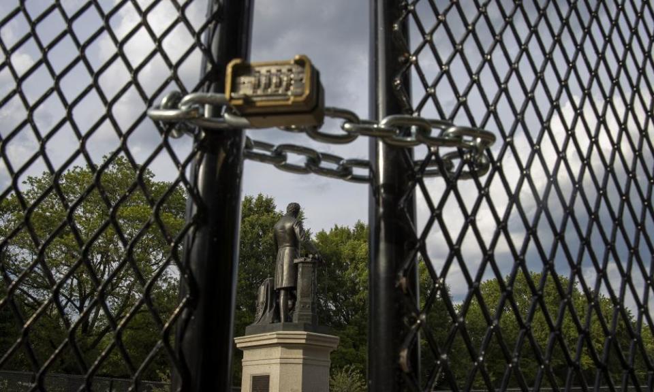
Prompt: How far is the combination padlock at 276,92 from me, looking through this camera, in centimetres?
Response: Close to 63.6 centimetres.

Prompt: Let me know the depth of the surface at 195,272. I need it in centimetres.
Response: The camera is 65.1 centimetres from the surface at 195,272.

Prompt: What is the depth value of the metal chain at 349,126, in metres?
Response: It's 0.647 metres away.

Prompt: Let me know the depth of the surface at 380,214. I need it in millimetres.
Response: Depth: 659 millimetres.

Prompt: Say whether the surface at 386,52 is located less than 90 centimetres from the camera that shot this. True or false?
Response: true

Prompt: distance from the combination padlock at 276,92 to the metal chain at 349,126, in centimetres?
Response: About 5.8 centimetres apart.

